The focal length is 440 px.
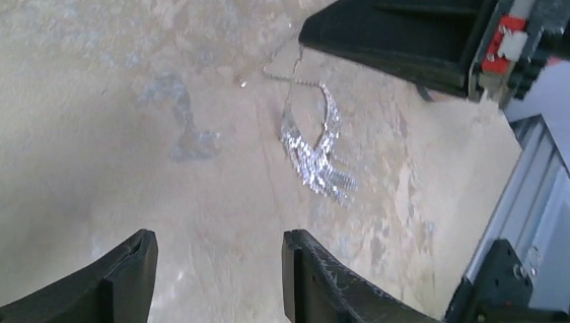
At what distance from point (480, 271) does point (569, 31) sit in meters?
0.304

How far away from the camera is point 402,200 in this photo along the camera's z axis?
0.371 metres

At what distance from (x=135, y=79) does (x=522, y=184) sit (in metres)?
0.444

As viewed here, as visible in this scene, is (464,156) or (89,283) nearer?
(89,283)

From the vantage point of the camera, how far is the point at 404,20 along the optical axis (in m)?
0.188

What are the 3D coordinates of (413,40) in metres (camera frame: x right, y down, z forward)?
(0.052, -0.050, 0.185)

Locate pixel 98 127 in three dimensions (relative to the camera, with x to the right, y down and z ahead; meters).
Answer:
(-0.098, -0.018, 0.221)

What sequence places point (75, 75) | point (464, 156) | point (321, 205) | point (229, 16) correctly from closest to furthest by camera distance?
point (75, 75), point (229, 16), point (321, 205), point (464, 156)

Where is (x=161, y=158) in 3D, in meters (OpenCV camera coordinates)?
(-0.070, -0.001, 0.241)

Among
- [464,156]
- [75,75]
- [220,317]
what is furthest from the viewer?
[464,156]

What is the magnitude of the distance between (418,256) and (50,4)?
0.322 meters

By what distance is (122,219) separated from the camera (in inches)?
8.69

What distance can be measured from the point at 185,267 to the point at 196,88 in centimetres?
10.6

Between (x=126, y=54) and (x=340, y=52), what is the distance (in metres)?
0.120

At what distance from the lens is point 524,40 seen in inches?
5.95

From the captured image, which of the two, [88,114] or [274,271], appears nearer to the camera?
[88,114]

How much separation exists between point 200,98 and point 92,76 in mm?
64

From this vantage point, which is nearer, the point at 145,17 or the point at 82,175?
the point at 82,175

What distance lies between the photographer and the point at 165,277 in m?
0.230

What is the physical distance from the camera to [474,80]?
17.2 cm

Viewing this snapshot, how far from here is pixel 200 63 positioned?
268 millimetres

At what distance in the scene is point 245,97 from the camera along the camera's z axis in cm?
28.6

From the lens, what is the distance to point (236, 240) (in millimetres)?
263
